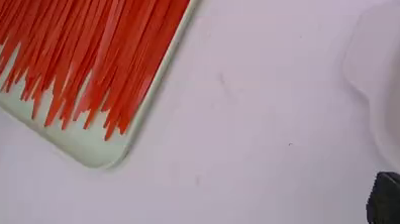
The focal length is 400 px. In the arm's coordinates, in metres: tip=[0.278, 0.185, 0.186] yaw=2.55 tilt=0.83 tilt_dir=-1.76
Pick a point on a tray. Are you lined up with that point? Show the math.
Tray: pixel (93, 150)
Going straight down, the gripper lands at: (303, 180)
Gap right in the image: about -0.183 m
Gap up in the image: about 0.027 m
Image right, in the arm's axes = (cos(yaw), sin(yaw)) = (cos(2.55), sin(2.55)) = (-0.830, 0.558)
Image up, in the arm's axes = (-sin(yaw), cos(yaw)) = (-0.558, -0.830)
Move = gap right * image right + gap up * image up = -0.183 * (-0.830, 0.558) + 0.027 * (-0.558, -0.830) = (0.137, -0.125) m
Goal = tip + move = (0.278, 0.185) + (0.137, -0.125) = (0.415, 0.060) m
Distance to move = sqrt(0.137^2 + (-0.125)^2) = 0.185 m
Lined up (within 0.02 m)? 0.185 >= 0.02, so no
